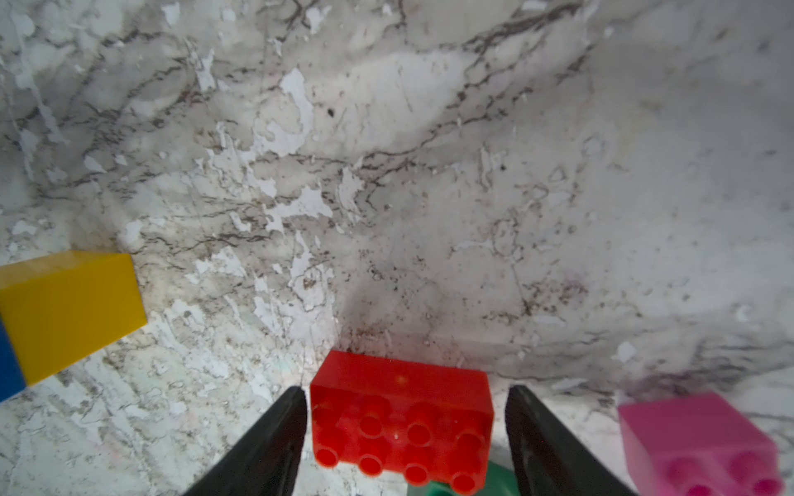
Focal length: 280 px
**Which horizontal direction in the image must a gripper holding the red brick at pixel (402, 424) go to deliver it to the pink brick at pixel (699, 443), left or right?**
right

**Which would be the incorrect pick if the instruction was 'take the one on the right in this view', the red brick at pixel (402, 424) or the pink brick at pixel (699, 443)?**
the red brick

